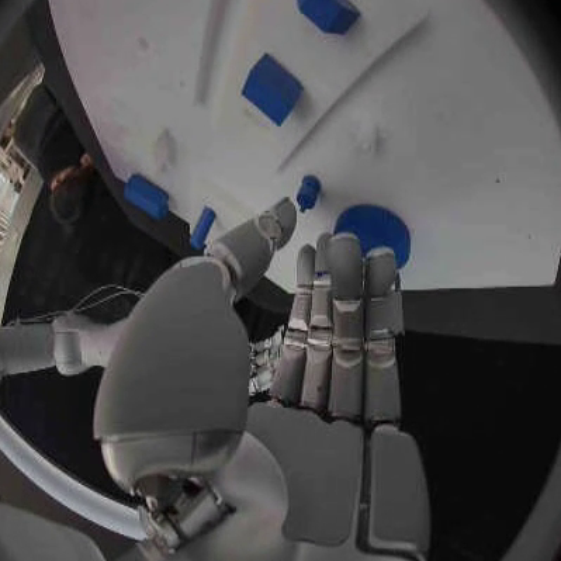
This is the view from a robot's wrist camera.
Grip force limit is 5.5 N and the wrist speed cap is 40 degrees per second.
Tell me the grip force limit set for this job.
5.5 N
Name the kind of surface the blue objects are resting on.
A white tabletop
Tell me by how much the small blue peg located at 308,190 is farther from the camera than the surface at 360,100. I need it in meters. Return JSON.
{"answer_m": 0.049}
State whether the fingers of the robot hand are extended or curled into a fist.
The fingers are extended rather than curled into a fist.
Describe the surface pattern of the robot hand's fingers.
The fingers are plain grey, broken into segments by visible joints.
